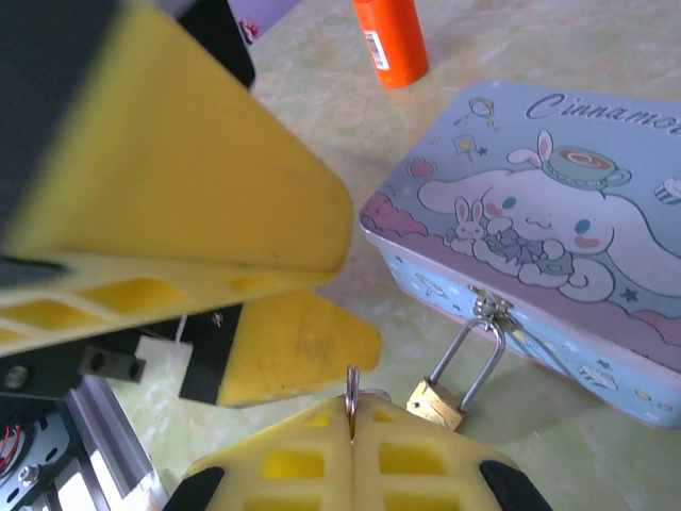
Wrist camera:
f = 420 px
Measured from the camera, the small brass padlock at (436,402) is twenty-one centimetres away.
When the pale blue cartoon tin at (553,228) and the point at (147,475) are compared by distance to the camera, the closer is the pale blue cartoon tin at (553,228).
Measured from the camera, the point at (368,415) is eight centimetres away.
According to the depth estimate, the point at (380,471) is six centimetres from the camera.
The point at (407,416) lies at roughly eight centimetres from the camera.
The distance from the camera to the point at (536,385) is twenty-two centimetres.
